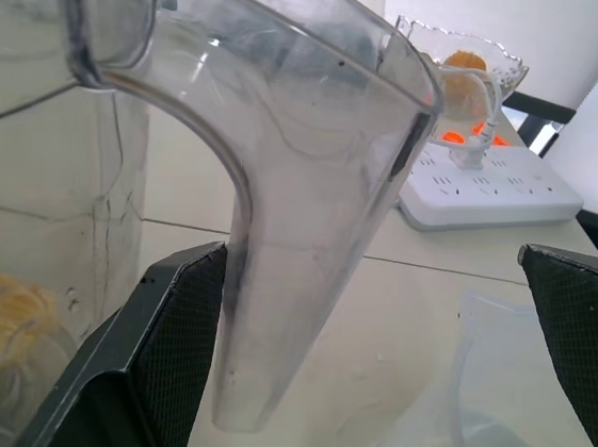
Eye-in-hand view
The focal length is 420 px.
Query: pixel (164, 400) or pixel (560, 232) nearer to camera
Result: Pixel (164, 400).
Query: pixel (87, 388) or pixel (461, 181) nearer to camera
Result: Pixel (87, 388).
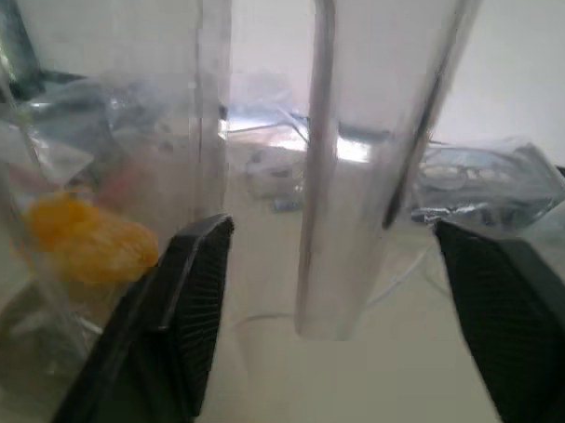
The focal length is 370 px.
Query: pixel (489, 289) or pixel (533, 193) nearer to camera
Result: Pixel (489, 289).
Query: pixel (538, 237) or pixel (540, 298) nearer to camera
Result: Pixel (540, 298).
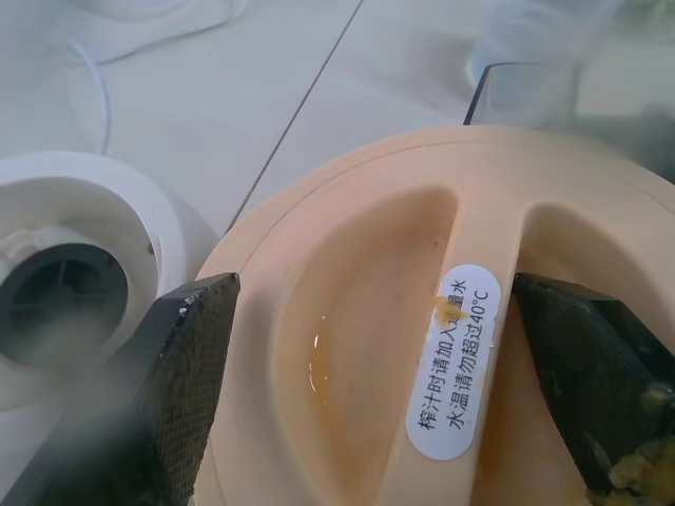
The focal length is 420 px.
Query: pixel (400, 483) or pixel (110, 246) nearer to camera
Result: Pixel (400, 483).
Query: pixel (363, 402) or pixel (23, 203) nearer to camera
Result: Pixel (363, 402).
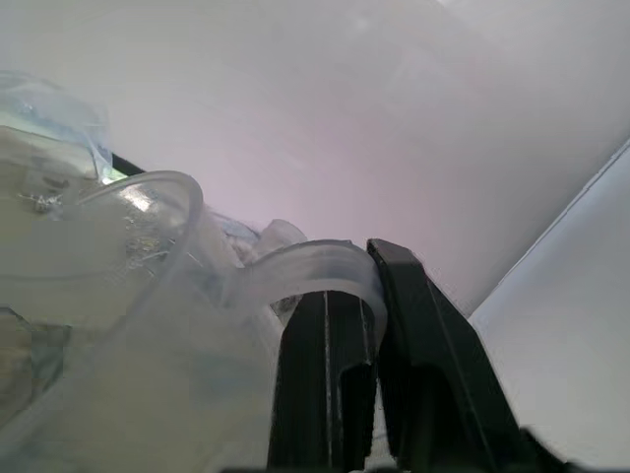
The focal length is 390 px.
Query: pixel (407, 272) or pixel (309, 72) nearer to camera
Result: Pixel (407, 272).
